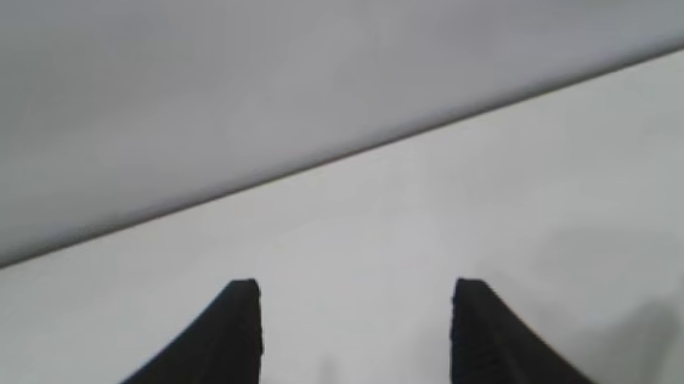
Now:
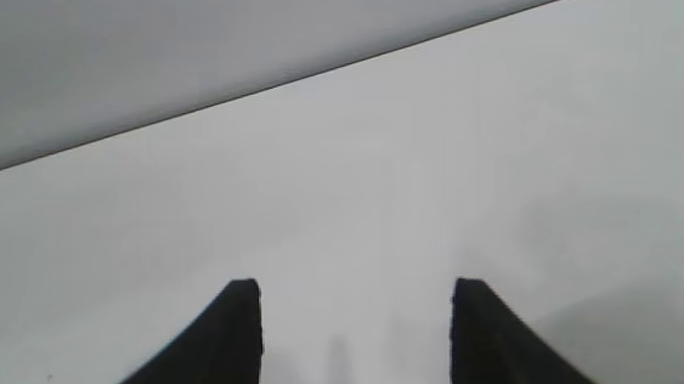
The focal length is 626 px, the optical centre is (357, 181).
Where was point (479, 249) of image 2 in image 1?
hidden
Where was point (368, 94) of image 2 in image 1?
[367, 186]
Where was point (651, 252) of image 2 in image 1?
[627, 339]
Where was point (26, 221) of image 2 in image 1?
[54, 309]
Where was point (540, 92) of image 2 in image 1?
[525, 185]
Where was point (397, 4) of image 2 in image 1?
[394, 103]
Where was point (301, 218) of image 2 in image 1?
[305, 305]
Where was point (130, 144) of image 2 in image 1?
[149, 234]
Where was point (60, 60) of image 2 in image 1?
[90, 163]
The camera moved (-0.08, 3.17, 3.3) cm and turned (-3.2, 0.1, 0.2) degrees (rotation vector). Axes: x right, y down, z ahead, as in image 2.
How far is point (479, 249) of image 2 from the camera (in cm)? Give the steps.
In image 1: hidden, so can't triangulate
Depth ≈ 32.6 cm
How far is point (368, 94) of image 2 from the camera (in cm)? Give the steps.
In image 1: (367, 186)
Lens distortion: small
Corrected for the turn = (367, 186) rotated by (3.2, -0.1, -0.2) degrees = (366, 151)
Parallax in y = 151 − 94 = 57 px
Pixels from centre = 151 − 181 = -30 px
Depth = (focal length × move down − pixels from centre × move ahead) ÷ parallax = (626 × 3.17 − (-30) × 3.3) ÷ 57 = (1984.42 − (-99)) ÷ 57 = 2083.42 ÷ 57 = 36.6 cm
